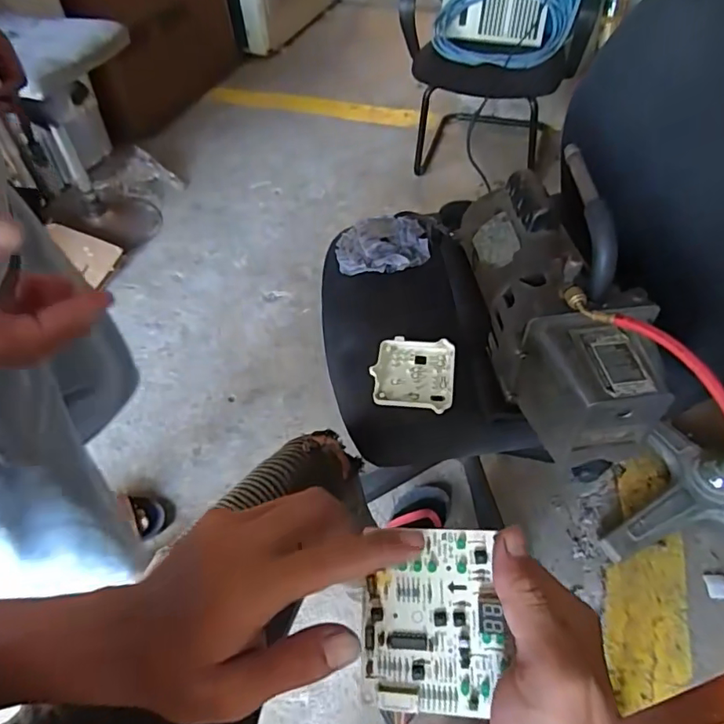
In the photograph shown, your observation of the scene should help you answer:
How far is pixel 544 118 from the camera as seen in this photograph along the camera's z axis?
2.068 m

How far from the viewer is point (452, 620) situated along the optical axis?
0.274 meters

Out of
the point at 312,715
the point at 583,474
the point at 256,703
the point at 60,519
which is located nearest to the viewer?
the point at 256,703

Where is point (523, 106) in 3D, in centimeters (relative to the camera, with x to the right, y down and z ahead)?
(66.2, -104.7, 209.3)

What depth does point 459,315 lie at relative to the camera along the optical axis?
73.1 cm

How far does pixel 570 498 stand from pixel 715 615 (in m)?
0.315

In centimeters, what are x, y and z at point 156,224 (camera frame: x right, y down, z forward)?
(-71.9, -48.3, 184.1)

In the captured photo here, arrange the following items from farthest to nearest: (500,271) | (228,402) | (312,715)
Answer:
(228,402), (312,715), (500,271)

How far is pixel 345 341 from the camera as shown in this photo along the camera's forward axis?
76.5cm

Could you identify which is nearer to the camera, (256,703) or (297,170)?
(256,703)

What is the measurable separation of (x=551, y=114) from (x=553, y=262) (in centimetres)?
180.9

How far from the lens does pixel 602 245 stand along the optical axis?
0.541 meters

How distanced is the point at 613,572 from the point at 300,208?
1.488m

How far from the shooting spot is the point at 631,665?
91.0cm

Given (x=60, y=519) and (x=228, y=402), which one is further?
(x=228, y=402)

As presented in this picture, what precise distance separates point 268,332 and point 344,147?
931mm

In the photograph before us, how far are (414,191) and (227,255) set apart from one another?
2.466 ft

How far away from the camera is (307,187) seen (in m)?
1.984

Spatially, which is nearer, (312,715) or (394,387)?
(394,387)

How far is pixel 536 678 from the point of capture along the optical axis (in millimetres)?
221

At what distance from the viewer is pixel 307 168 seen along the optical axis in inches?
78.50

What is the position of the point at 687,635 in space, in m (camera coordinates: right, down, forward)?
(0.587, 0.492, 0.926)

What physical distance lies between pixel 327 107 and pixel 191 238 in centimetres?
109.2
